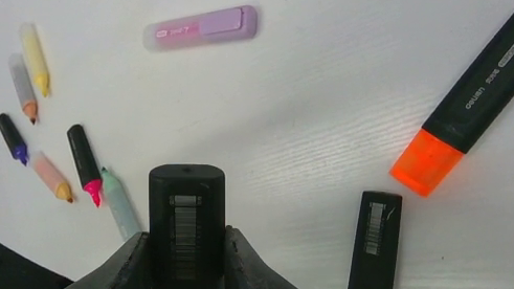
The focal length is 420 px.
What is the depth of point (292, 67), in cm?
29.4
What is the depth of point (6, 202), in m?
0.62
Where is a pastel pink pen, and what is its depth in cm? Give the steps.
Position in the image: (227, 25)
Endpoints: (198, 15), (202, 44)
Size in pixels = √((202 - 198)² + (44 - 15)²) = 29 px
True size ≈ 2.3 cm
Depth = focal length × true size / size in pixels = 420 × 2.3 / 29 = 33.3 cm
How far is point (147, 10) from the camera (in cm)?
38.6
